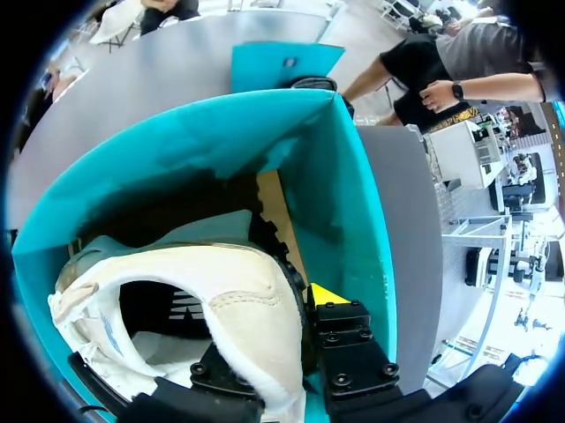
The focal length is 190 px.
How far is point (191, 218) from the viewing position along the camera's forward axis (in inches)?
7.03

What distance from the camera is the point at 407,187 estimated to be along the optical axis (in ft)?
0.93

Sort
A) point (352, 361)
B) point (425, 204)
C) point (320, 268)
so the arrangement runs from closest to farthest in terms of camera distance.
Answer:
point (352, 361) → point (320, 268) → point (425, 204)

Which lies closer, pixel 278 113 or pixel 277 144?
pixel 278 113

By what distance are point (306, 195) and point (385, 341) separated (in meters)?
0.13

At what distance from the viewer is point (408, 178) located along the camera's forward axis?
286 mm

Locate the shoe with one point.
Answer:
[230, 292]

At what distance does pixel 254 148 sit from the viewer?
4.94 inches

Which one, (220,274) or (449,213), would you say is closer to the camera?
(220,274)

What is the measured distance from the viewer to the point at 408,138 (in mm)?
293

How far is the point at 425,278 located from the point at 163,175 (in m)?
0.44

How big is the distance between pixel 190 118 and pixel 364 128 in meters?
0.27

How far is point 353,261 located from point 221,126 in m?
0.11

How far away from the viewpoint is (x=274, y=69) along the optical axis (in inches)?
21.06

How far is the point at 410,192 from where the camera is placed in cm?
28.5

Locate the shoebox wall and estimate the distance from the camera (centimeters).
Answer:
(353,203), 9.5 centimeters

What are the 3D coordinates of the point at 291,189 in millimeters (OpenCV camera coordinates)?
(-4, -27, 183)

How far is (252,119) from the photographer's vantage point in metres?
0.09

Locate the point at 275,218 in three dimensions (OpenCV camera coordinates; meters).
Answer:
(-0.022, 0.002, 0.206)
